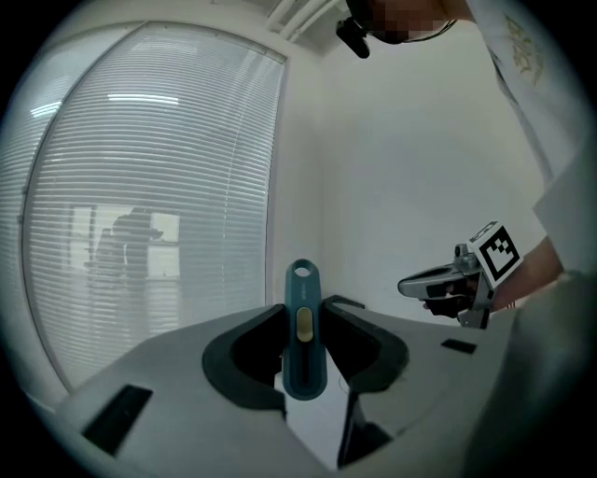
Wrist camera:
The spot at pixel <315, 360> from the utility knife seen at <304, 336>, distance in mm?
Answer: 19 millimetres
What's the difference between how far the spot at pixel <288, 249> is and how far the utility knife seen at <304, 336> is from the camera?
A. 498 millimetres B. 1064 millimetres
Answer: A
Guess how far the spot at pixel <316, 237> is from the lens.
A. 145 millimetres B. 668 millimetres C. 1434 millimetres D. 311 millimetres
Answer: B
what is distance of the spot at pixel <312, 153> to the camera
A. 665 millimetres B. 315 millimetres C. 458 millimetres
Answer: A
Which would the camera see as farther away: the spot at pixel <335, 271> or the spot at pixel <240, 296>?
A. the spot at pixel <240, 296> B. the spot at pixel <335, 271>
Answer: B
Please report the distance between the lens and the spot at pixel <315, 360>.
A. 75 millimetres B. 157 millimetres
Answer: A
